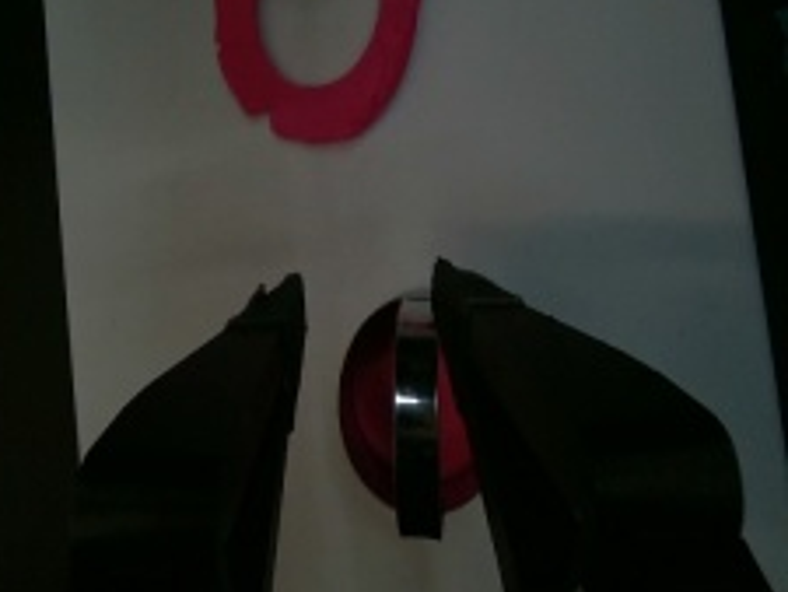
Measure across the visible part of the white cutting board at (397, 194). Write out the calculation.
Real size: about 25.7 cm
Endpoints: (65, 220), (739, 168)
Size in pixels = sqrt((739 - 65)^2 + (220 - 168)^2) = 676 px
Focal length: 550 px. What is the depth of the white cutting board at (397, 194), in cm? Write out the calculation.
Distance = focal length * real size / size in pixels = 550 * 25.7 / 676 = 20.9 cm
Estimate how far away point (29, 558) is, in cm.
22.7
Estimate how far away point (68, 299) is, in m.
0.230
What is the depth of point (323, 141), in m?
0.212
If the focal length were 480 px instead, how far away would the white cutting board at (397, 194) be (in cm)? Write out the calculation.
Distance = focal length * real size / size in pixels = 480 * 25.7 / 676 = 18.2 cm
